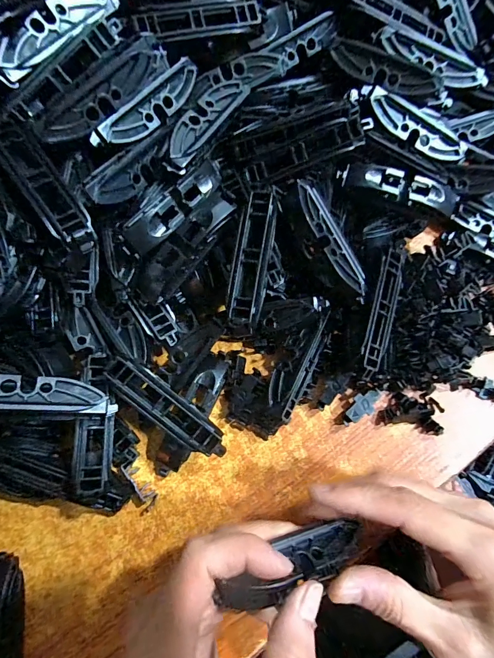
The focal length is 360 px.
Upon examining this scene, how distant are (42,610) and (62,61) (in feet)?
0.998

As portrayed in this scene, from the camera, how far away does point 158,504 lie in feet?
0.724

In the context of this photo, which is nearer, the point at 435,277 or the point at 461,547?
the point at 461,547

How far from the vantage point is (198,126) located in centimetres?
20.6

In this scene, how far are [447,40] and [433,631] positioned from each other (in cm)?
34.3

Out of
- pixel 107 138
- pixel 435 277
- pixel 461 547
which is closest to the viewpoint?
pixel 461 547

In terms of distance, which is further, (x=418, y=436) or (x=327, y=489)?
(x=418, y=436)

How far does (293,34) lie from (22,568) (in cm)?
38.1

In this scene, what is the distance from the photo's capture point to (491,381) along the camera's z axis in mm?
237

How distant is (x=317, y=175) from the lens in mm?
230

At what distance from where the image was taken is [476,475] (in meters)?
0.537

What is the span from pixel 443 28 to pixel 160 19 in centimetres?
19.1

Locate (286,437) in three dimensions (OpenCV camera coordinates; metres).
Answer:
(0.026, 0.070, 0.232)

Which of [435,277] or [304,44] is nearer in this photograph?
[435,277]

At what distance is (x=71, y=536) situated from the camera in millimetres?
216

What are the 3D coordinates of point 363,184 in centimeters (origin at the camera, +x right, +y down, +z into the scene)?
(7.4, -9.3, 22.9)

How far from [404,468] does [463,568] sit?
3.08 inches

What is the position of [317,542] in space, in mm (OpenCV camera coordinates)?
(33, 101, 170)

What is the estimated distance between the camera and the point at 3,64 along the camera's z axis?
0.583ft

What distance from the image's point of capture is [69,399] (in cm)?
18.4

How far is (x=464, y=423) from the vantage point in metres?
0.233

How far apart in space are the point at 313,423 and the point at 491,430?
113mm

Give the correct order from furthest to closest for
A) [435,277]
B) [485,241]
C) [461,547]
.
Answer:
[485,241] → [435,277] → [461,547]
